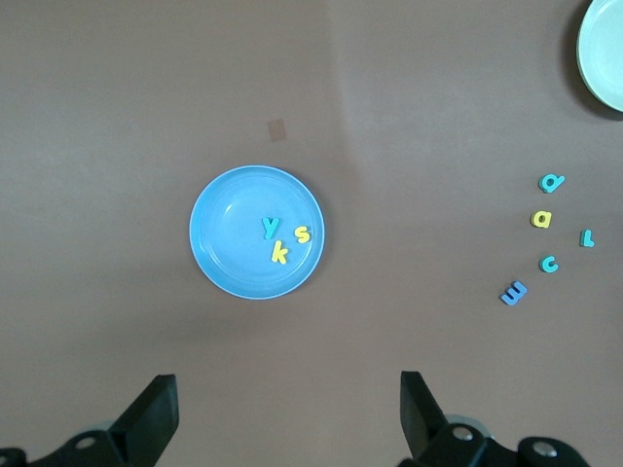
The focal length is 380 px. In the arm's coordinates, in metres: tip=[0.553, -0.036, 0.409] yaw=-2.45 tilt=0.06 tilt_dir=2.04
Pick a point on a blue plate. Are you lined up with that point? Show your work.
Blue plate: pixel (232, 248)
Going straight down, the gripper lands at: (311, 239)
Gap right in the image ≈ -0.121 m
Gap up in the image ≈ -0.014 m
Image right, in the arm's axes = (cos(yaw), sin(yaw)) = (cos(-2.45), sin(-2.45)) = (-0.770, -0.638)
Image up, in the arm's axes = (-sin(yaw), cos(yaw)) = (0.638, -0.770)
Move = gap right × image right + gap up × image up = -0.121 × (-0.770, -0.638) + (-0.014) × (0.638, -0.770) = (0.084, 0.088) m
New position = tip + move = (0.553, -0.036) + (0.084, 0.088) = (0.637, 0.052) m
Distance to move = √(0.084² + 0.088²) = 0.122 m
Lined up (within 0.02 m)? 0.122 ≥ 0.02, so no
